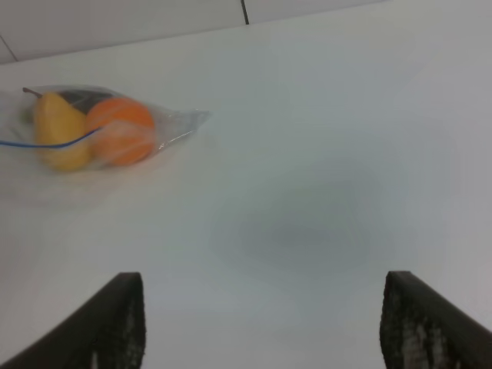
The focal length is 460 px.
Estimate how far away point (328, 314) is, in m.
0.362
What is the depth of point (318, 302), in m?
0.370
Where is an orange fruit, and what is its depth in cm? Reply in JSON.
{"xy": [125, 141], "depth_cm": 51.2}
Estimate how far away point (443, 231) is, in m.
0.387
